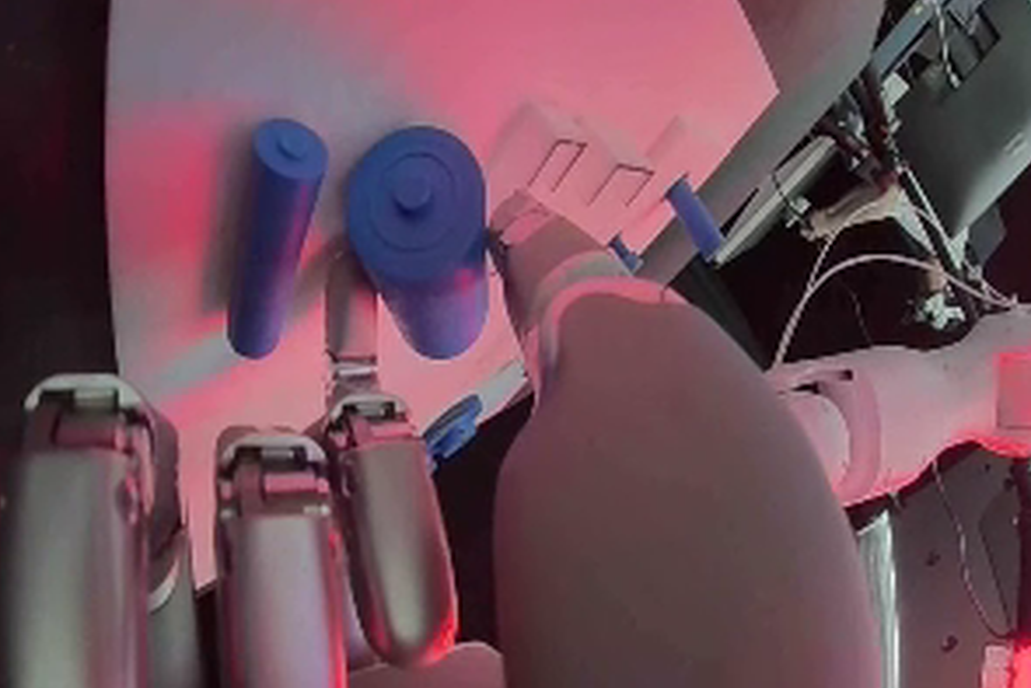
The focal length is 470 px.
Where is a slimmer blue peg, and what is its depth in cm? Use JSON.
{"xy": [274, 228], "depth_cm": 8.4}
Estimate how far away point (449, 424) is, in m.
0.361
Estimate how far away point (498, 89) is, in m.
0.114
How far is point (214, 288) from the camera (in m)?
0.104
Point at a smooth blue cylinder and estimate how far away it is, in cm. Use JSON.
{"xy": [421, 235], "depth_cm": 11.1}
